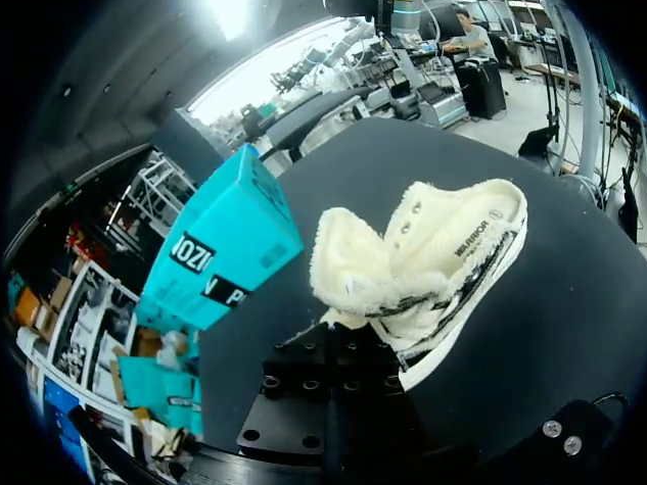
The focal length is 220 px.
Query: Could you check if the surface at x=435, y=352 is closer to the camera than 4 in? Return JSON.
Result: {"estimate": false}
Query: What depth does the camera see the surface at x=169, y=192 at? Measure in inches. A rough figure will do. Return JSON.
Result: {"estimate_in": 126}
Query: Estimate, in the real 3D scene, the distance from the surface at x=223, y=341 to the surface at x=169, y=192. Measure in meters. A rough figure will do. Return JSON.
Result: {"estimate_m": 4.10}
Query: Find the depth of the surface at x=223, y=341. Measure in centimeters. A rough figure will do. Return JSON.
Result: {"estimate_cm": 33}
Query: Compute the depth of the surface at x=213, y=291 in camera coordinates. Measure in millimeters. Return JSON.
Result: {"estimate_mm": 334}
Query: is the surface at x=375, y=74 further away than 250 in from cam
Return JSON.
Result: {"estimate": false}
